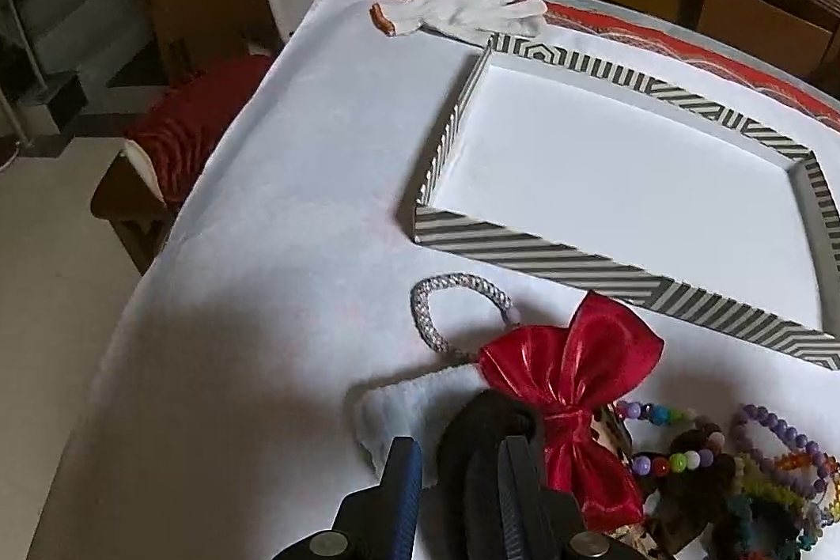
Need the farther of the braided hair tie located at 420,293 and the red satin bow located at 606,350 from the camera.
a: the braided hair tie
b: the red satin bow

a

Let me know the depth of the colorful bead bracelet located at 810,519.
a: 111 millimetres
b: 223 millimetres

b

